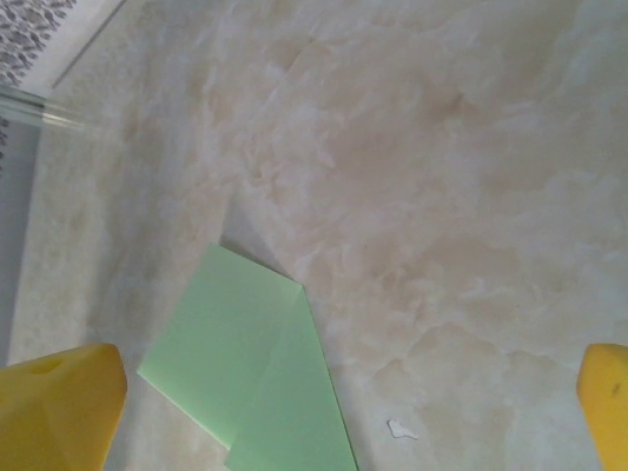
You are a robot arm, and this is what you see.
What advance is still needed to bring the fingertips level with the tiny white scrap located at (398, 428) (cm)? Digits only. 7.4
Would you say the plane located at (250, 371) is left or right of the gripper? left
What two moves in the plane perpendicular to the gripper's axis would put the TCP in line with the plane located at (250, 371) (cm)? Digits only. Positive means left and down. (5.9, 13.9)
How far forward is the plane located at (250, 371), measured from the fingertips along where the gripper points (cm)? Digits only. 13.0
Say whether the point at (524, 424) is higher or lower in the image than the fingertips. lower
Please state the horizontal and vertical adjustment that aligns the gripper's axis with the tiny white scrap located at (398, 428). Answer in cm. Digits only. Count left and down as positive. (-2.2, 11.5)
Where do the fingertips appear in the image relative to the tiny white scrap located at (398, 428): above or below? above
